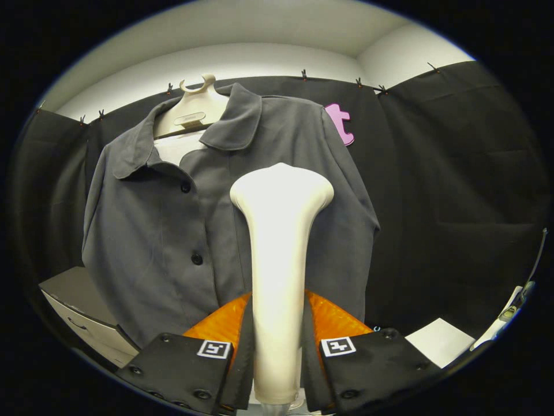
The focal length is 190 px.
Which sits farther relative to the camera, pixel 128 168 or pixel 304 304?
pixel 128 168

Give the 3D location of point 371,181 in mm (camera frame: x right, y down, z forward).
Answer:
(570, -186, 1028)

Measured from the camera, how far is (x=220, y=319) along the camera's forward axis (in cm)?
9.1

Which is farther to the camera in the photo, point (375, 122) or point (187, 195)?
point (375, 122)

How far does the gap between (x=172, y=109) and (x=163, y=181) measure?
7.38 inches

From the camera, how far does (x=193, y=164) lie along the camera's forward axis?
0.238 metres

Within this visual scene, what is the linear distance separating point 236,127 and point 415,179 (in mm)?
1116

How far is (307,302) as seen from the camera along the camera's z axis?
11.4cm

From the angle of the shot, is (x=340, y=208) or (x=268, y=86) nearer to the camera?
(x=340, y=208)

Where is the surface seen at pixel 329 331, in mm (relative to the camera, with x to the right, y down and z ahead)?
(28, 75, 77)

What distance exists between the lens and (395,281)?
0.972 meters

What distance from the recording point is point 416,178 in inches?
35.58

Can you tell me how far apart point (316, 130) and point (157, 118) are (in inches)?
11.53

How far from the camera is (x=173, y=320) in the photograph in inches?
8.77

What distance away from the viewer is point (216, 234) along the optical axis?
237 millimetres

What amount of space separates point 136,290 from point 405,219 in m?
1.269

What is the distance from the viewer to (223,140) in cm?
24.2

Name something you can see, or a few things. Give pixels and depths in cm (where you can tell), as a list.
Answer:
- dark grey buttoned shirt (163, 231): 23.1 cm
- black cloth wall (452, 202)
- cream hanger (192, 107)
- white garment steamer (278, 248): 12.4 cm
